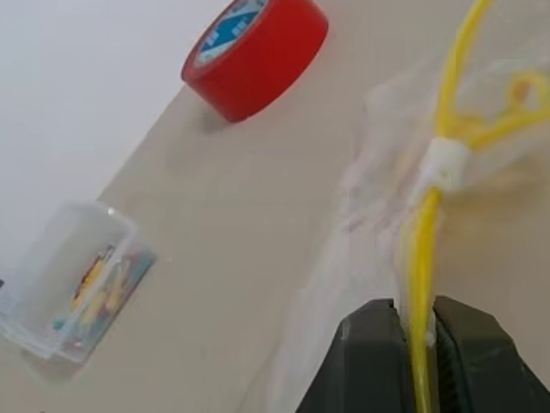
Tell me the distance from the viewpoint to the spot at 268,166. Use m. In camera coordinates, the spot at 268,166 has a depth of 0.410 m.
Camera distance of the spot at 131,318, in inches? Measured from the camera, the spot at 131,318 is 16.4 in away.
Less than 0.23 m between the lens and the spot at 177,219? No
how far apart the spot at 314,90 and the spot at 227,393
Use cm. In the real scene, the spot at 314,90 and the spot at 227,393 are separated by 23.1 cm, point to point.
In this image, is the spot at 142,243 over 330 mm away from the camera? Yes
